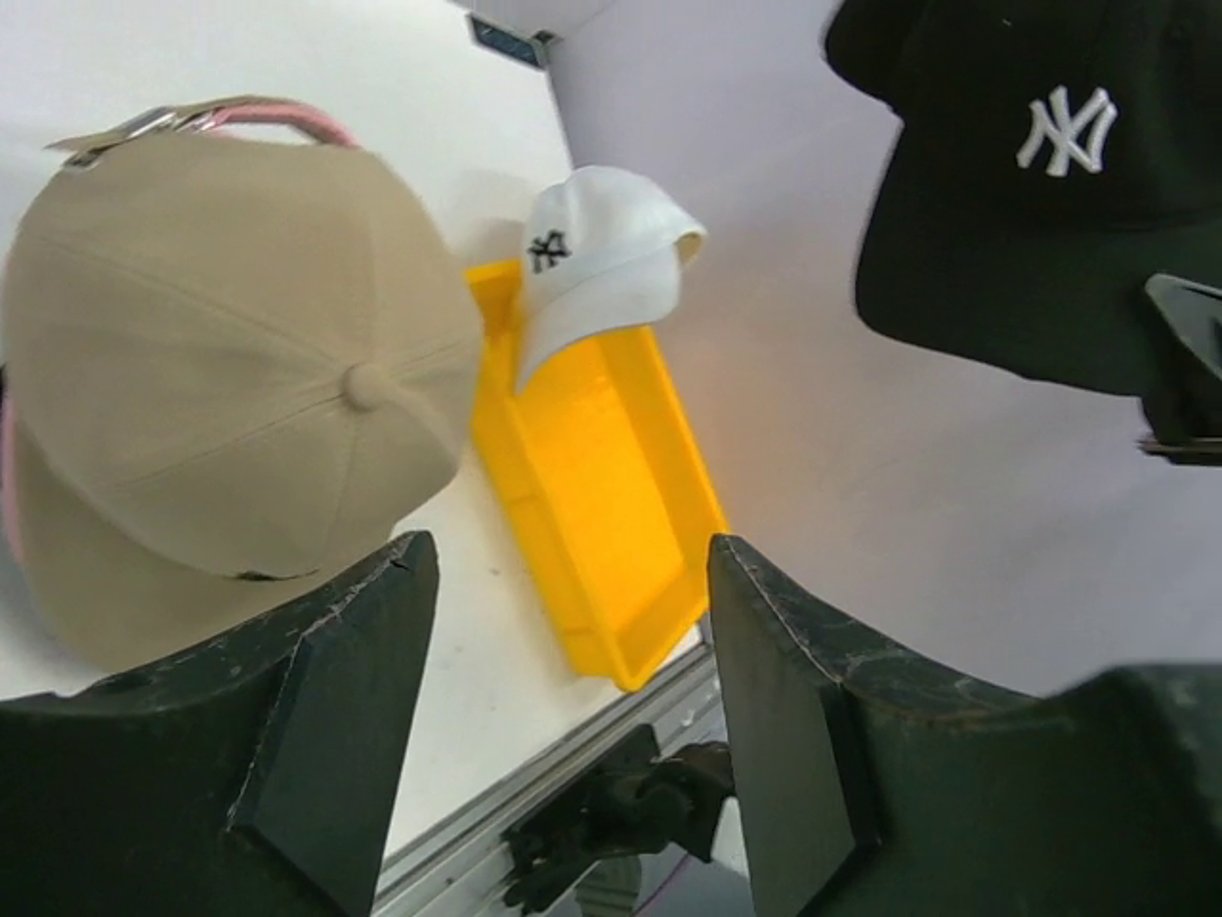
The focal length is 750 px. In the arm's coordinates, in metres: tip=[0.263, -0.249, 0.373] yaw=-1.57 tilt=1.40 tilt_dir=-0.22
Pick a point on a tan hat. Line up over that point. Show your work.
Tan hat: at (230, 383)
Spot straight below the gripper: (4, 681)
Offset right in the picture ~ -0.018 m (measured in the arm's xy plane; from this camera angle, the point appears right of the landing spot)
Offset up in the picture ~ 0.077 m
Picture right, in the arm's axes = (cos(yaw), sin(yaw)) = (cos(-1.57), sin(-1.57)) = (0.001, -1.000)
Picture up, in the arm's axes = (-sin(yaw), cos(yaw)) = (1.000, 0.001)
Move = offset right * picture right + offset up * picture up = -0.018 * (0.001, -1.000) + 0.077 * (1.000, 0.001) = (0.077, 0.018) m
Goal = tip + move = (0.263, -0.249) + (0.077, 0.018) = (0.340, -0.231) m
Length of the move = sqrt(0.077**2 + 0.018**2) = 0.079 m
Lined up already (within 0.02 m)? 0.079 >= 0.02, so no
